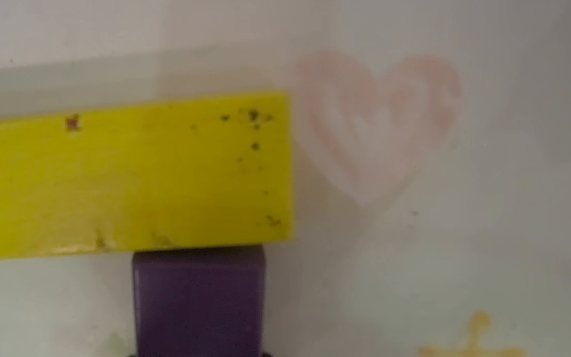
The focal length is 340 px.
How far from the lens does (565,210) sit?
0.100m

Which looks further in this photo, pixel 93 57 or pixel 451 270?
pixel 451 270

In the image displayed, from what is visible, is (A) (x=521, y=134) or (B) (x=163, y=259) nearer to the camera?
(B) (x=163, y=259)

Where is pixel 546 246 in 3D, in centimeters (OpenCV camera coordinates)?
(6.0, 1.5, 10.3)

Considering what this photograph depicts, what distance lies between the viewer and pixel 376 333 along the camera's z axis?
0.104 meters

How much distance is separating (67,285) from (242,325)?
51 millimetres

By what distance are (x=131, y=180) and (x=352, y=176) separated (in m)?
0.052

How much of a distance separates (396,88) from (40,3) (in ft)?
0.267

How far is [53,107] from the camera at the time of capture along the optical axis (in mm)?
71

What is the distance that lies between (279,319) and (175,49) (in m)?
0.072

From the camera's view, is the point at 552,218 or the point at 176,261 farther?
the point at 552,218

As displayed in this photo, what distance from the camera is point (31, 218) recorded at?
0.210 ft

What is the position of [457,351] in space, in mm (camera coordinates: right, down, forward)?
(44, 43, 109)

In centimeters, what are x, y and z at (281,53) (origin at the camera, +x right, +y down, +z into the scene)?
(-0.1, -2.6, 7.8)

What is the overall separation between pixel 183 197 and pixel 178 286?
0.019 metres

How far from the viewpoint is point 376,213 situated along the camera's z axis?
0.306ft

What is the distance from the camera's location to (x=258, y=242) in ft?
0.245

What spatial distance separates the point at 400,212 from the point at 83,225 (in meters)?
0.075

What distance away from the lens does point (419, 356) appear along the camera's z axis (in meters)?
0.108

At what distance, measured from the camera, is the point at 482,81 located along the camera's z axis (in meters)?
0.087

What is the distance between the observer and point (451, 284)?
10.2 centimetres
